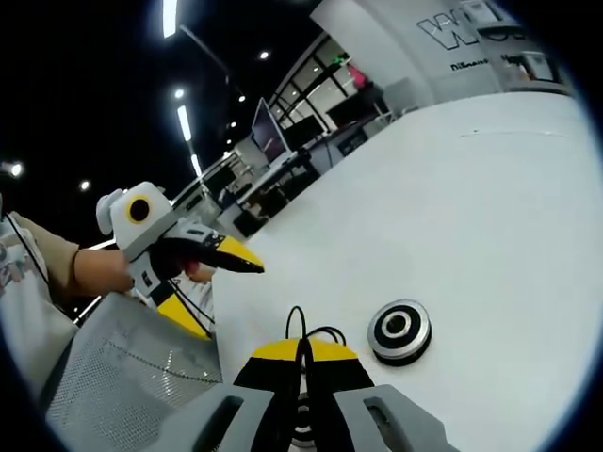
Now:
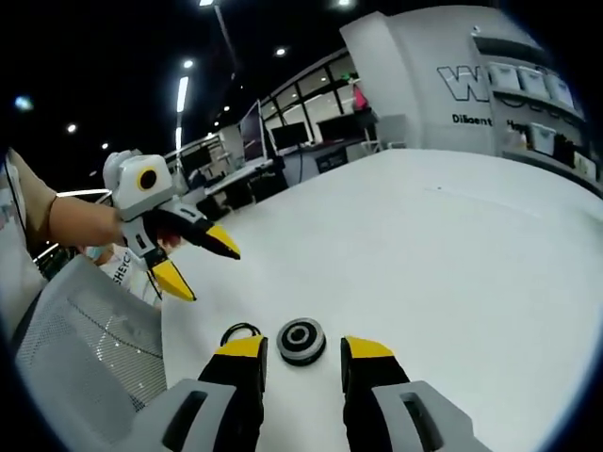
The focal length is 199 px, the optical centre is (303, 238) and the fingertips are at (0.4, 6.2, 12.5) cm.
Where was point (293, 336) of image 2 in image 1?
[390, 328]
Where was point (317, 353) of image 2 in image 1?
[423, 346]
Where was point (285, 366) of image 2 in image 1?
[380, 368]
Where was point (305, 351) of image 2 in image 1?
[409, 346]
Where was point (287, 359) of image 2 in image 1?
[385, 359]
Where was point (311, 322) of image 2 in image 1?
[411, 305]
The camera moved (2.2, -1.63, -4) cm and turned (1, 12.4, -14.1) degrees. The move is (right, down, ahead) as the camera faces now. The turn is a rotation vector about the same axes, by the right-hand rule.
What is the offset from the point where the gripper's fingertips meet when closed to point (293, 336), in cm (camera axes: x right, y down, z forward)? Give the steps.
In image 1: (390, 328)
Lens distortion: too large to triangulate
Estimated depth ≈ 15.5 cm
Right of the camera ≈ -0.9 cm
Down from the camera ≈ 8.4 cm
From the fingertips = (right, down, depth) - fingertips = (-0.9, 8.4, 15.5) - (0.4, 6.2, 12.5) = (-1.3, 2.2, 3.0) cm
Between the fingers? no
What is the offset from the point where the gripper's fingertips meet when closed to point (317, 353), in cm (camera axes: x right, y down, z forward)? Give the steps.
In image 1: (423, 346)
Lens distortion: too large to triangulate
Estimated depth ≈ 14.3 cm
Right of the camera ≈ 1.1 cm
Down from the camera ≈ 9.4 cm
From the fingertips = (right, down, depth) - fingertips = (1.1, 9.4, 14.3) - (0.4, 6.2, 12.5) = (0.7, 3.2, 1.8) cm
Between the fingers? no
